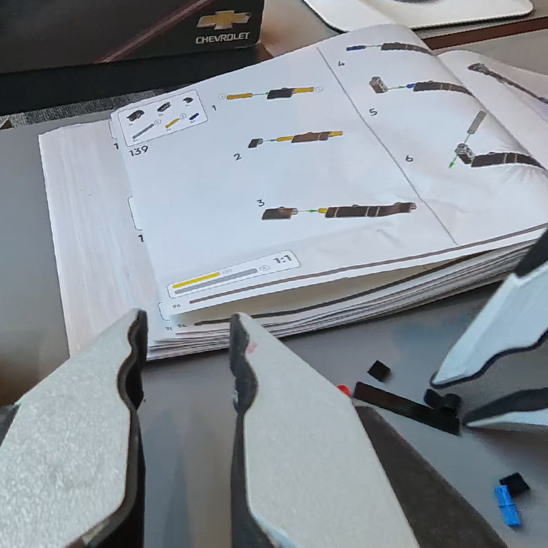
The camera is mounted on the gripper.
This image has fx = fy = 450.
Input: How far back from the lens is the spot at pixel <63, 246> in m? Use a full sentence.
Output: Measured from the camera, the spot at pixel <63, 246> is 0.242 meters away.
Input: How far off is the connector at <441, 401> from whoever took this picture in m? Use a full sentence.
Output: The photo places the connector at <441, 401> at a depth of 0.222 meters.
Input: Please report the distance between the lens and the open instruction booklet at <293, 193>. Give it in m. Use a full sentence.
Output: Measured from the camera, the open instruction booklet at <293, 193> is 0.267 meters away.
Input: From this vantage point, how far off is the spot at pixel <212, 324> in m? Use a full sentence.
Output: From the look of it, the spot at pixel <212, 324> is 0.211 meters from the camera.
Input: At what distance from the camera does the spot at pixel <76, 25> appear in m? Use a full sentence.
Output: The range from the camera to the spot at pixel <76, 25> is 0.350 meters.
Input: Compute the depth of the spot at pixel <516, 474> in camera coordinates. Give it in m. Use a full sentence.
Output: The z-distance from the camera to the spot at pixel <516, 474> is 0.202 meters.
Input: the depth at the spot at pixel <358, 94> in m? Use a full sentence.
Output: The range from the camera to the spot at pixel <358, 94> is 0.316 meters.
